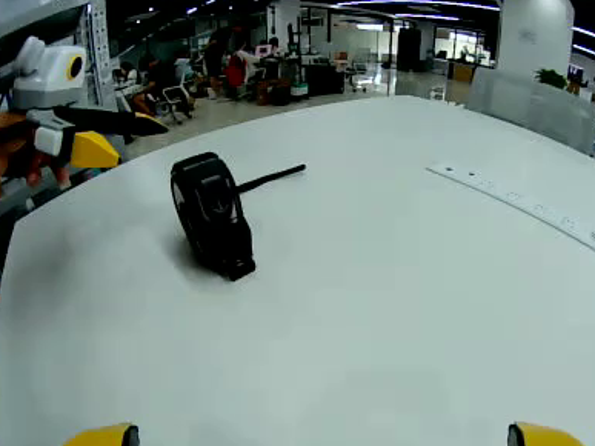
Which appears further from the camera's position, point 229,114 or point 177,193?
point 229,114

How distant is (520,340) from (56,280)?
0.421 meters

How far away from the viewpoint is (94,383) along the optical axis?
0.167 metres

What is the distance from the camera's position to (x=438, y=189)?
0.376 meters

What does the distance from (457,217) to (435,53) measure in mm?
6483

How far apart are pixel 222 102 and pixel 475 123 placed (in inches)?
190.72

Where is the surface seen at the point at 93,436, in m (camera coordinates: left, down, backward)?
(0.073, 0.068, -0.076)

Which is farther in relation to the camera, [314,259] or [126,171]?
[126,171]

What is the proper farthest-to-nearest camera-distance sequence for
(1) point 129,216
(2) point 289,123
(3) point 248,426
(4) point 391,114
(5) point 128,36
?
(5) point 128,36, (4) point 391,114, (2) point 289,123, (1) point 129,216, (3) point 248,426

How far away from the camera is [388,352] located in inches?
7.16

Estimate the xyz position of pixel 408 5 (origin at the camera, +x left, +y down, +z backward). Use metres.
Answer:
(-2.030, -4.476, -5.154)

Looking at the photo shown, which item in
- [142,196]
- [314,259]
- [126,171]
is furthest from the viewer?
[126,171]

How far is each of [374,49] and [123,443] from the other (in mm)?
6637

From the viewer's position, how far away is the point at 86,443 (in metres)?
0.072

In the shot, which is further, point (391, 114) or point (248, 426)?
point (391, 114)

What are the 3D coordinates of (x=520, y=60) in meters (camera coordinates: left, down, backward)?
(-3.726, -3.064, -4.171)

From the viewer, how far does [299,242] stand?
0.290 m

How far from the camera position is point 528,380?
14.8cm

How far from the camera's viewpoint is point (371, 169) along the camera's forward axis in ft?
1.419

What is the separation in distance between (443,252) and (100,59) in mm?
1081

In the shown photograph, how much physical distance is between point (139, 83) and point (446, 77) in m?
5.077

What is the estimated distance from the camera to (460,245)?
27.4 centimetres

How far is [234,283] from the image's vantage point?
0.807 feet
